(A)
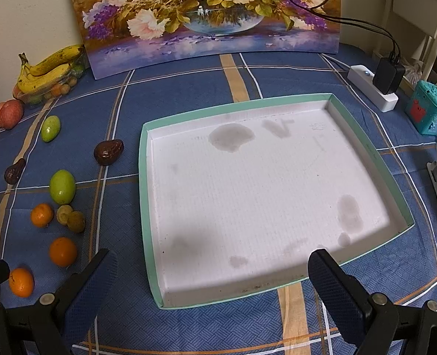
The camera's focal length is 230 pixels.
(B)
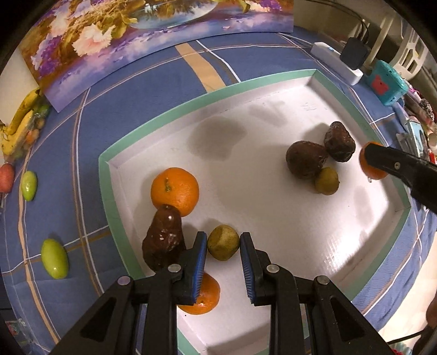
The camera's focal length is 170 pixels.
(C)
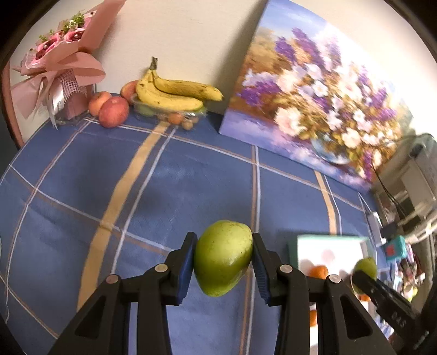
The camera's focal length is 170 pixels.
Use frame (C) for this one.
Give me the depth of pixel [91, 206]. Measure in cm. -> 20.4cm
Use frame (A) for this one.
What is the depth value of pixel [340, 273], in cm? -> 7.6cm
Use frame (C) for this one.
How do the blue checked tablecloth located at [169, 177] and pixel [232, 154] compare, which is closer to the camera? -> the blue checked tablecloth located at [169, 177]
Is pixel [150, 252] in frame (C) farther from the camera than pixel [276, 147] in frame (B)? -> yep
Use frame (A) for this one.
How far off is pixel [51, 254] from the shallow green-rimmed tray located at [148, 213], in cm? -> 13.1cm
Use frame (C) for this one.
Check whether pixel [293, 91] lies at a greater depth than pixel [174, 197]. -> yep
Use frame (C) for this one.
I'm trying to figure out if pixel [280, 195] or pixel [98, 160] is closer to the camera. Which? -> pixel [98, 160]
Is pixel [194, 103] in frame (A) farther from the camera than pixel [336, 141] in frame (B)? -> yep
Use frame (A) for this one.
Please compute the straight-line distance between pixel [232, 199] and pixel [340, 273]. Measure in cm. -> 17.5cm
